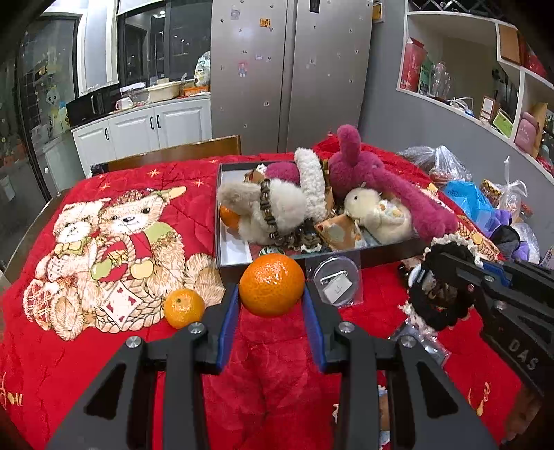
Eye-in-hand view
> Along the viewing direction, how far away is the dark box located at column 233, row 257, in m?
0.245 m.
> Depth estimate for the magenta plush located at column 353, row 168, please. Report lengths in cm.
Around 26.6 cm.
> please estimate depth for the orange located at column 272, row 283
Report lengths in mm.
Approximately 106 mm.
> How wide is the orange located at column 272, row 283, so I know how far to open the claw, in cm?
Looks like 3.2 cm.
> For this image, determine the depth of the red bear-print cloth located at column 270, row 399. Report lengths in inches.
About 5.3 in from the camera.
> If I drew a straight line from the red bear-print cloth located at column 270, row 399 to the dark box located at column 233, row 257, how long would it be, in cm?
16.0 cm
